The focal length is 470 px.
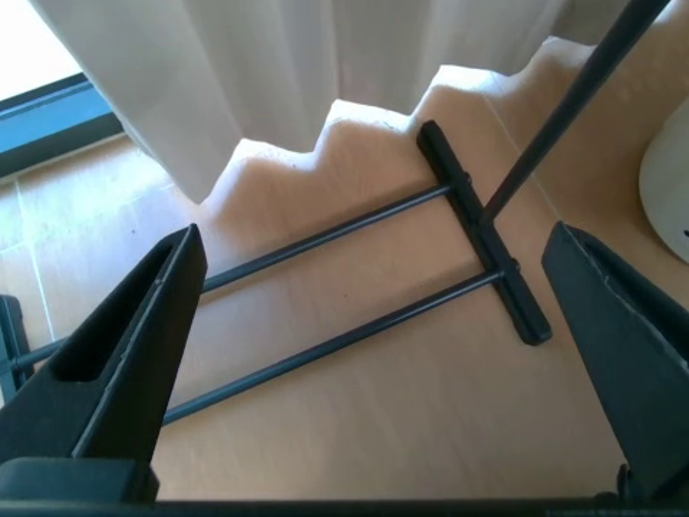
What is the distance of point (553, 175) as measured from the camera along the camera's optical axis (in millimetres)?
812

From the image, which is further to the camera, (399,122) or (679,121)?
(399,122)

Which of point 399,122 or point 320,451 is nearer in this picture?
point 320,451

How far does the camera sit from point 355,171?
81.9 centimetres

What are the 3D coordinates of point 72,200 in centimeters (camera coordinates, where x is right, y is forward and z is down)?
(-47.1, 80.1, -10.1)

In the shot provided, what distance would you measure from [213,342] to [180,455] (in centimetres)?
17.0

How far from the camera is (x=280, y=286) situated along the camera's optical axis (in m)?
0.756

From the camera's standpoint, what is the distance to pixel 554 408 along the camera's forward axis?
69.3 centimetres

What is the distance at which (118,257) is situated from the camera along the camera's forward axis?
771 mm

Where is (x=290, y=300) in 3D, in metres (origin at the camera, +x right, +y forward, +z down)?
(-0.086, 0.748, 0.068)

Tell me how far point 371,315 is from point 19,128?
0.654m

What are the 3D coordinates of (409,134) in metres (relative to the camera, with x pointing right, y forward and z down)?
(0.117, 0.841, -0.224)

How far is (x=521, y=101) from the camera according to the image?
860mm

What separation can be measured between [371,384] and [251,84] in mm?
465

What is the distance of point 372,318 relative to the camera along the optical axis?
29.07 inches

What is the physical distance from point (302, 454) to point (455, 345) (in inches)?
11.13

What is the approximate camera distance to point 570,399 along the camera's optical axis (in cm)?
69.7

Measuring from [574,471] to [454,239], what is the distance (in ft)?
1.273

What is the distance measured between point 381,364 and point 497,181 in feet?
1.226

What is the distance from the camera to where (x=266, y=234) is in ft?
2.571
